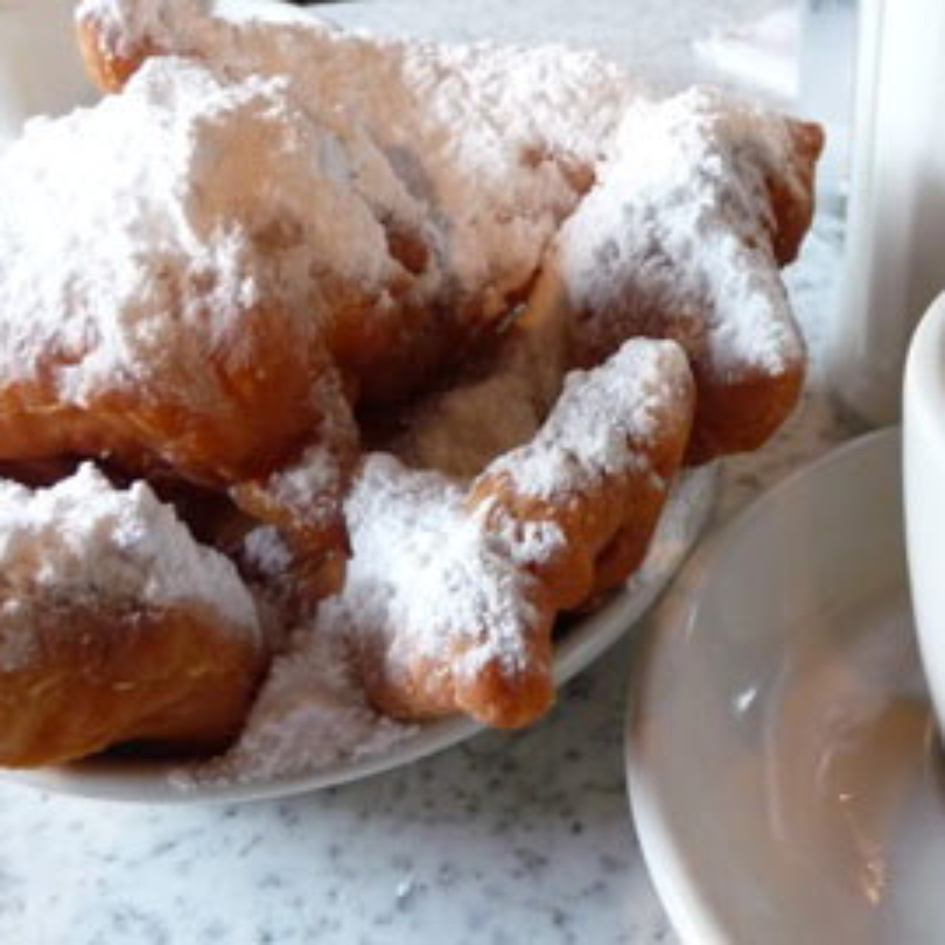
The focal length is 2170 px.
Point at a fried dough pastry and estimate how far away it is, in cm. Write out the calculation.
Location: (509, 544)
Opposite edges: (365, 680), (687, 369)
Span in the image = sqrt((687 - 365)^2 + (680 - 369)^2) = 448 px
Physical span: about 7.0 cm
Depth = focal length * physical span / span in the image = 2170 * 7.0 / 448 = 33.9 cm
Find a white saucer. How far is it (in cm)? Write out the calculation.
Location: (435, 733)
Opposite edges: (1, 775), (715, 495)
Span in the image = sqrt((715 - 1)^2 + (775 - 495)^2) = 767 px
Physical span: about 12.5 cm
Depth = focal length * physical span / span in the image = 2170 * 12.5 / 767 = 35.4 cm
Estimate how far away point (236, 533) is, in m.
0.375
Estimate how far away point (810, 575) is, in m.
0.385
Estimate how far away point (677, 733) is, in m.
0.341
